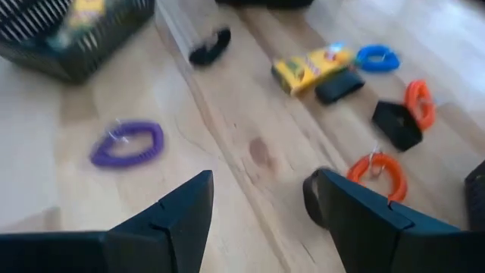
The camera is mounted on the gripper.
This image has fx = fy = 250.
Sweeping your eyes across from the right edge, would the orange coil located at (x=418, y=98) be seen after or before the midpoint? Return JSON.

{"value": "before"}

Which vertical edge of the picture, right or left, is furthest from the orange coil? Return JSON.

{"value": "left"}

